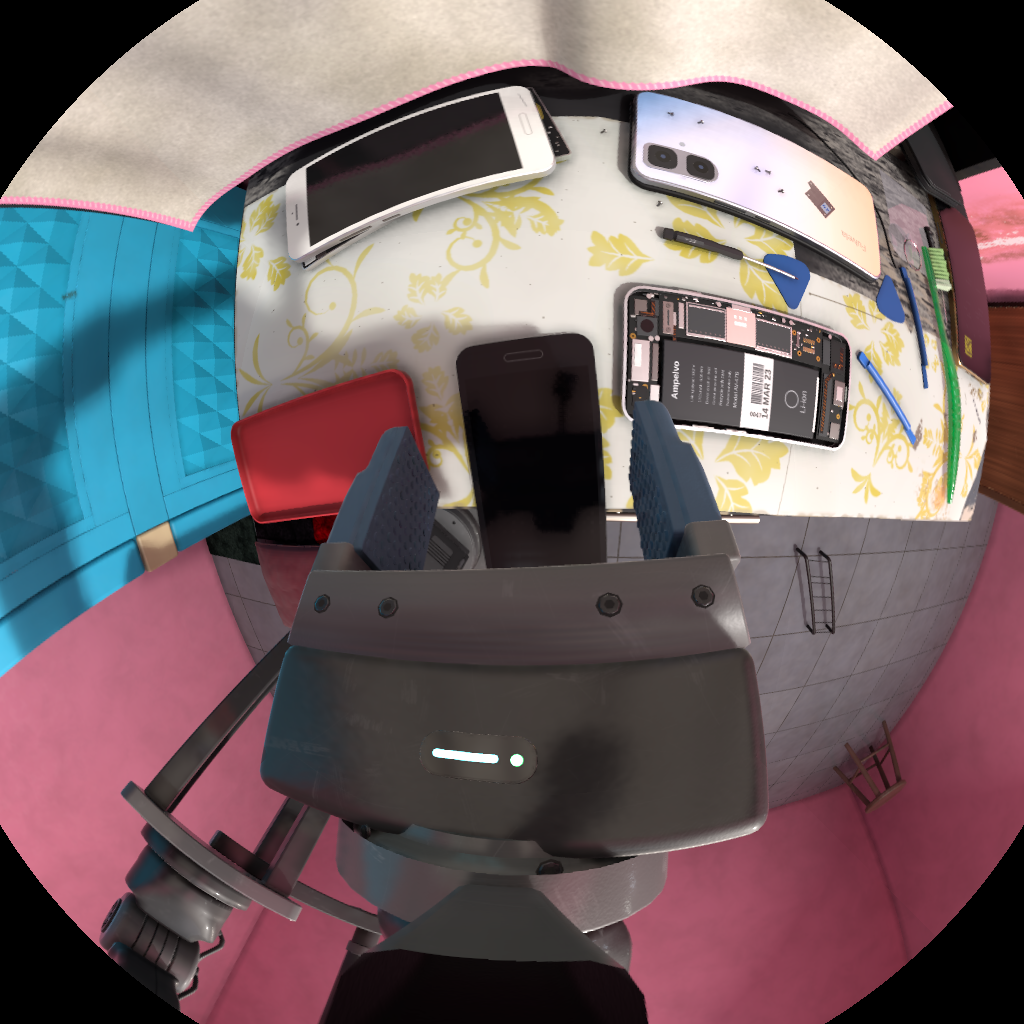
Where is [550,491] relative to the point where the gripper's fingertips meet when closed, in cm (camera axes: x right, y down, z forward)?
(1.5, 1.2, 5.0)

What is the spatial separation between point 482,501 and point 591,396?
0.08 meters

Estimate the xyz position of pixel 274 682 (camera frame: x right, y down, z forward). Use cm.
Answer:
(-35.7, 25.7, 42.0)

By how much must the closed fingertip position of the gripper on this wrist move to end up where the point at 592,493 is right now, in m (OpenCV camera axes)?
(0.035, 0.013, 0.047)

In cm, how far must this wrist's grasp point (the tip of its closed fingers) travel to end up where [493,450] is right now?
4.9

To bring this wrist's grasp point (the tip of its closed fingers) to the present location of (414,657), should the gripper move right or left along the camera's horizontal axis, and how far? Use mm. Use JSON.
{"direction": "left", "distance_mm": 23}

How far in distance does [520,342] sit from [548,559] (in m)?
0.11

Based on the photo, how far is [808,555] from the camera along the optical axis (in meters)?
0.85

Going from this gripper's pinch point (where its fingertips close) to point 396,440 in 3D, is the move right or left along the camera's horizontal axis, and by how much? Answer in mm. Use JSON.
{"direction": "left", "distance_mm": 44}

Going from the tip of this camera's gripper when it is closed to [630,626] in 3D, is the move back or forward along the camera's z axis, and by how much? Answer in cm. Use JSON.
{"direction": "back", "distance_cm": 7.1}

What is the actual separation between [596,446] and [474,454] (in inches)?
2.37

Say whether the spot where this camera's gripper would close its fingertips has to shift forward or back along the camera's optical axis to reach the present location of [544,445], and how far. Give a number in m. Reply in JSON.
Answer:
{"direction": "forward", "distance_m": 0.042}

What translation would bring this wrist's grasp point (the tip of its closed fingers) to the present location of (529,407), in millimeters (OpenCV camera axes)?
(4, -28, 37)

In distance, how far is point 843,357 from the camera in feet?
0.41

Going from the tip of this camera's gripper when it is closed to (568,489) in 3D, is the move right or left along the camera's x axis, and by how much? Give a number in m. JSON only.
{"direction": "right", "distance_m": 0.023}

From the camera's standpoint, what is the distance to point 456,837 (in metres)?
0.04

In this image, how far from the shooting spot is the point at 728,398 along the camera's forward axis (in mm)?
149

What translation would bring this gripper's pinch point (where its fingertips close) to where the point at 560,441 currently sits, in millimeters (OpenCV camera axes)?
(19, -12, 41)

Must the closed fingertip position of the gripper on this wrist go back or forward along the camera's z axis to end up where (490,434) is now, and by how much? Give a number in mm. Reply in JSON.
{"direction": "forward", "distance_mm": 44}

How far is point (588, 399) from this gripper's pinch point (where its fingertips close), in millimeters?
54
